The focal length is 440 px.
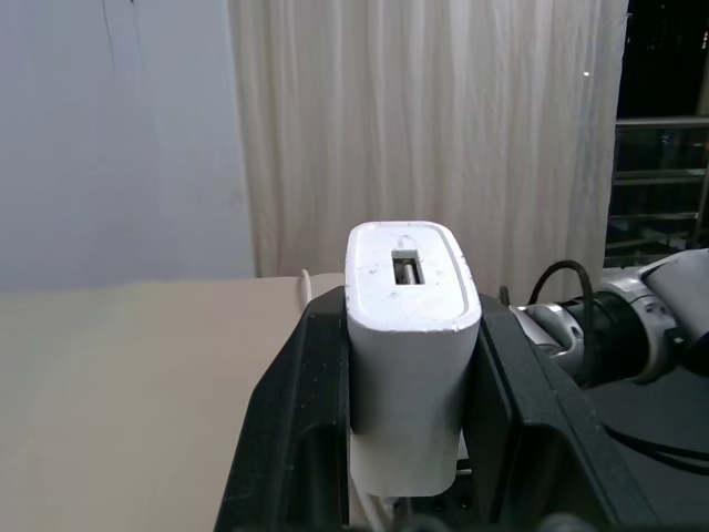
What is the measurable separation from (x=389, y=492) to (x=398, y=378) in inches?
1.28

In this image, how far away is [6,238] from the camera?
2.689ft

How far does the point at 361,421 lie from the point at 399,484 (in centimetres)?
1.9

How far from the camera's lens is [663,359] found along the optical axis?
26.9 centimetres

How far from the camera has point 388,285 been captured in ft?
0.254

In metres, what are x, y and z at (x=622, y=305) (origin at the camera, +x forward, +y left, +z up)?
(0.280, -0.173, -0.025)

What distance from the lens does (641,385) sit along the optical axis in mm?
291

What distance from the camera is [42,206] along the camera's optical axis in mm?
899

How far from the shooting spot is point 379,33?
4.995 ft

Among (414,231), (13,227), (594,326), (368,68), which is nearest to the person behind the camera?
(414,231)

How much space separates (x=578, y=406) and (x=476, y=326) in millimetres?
18

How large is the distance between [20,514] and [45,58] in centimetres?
97.9

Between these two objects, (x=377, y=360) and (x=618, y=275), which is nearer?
(x=377, y=360)

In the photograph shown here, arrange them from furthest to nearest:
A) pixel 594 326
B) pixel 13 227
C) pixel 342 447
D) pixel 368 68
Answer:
pixel 368 68, pixel 13 227, pixel 594 326, pixel 342 447

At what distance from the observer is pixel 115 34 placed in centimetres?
107.6

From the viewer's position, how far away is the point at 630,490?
55 mm

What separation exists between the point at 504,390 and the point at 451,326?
0.040 ft

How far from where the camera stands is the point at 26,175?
0.869 meters

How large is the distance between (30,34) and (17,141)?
0.226 metres

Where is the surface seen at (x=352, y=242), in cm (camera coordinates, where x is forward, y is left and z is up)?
(8.8, 0.0, 0.5)

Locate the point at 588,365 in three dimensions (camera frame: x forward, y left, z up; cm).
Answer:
(26.3, -14.2, -5.9)

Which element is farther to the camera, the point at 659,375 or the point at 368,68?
the point at 368,68

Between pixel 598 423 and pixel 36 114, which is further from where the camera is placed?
pixel 36 114
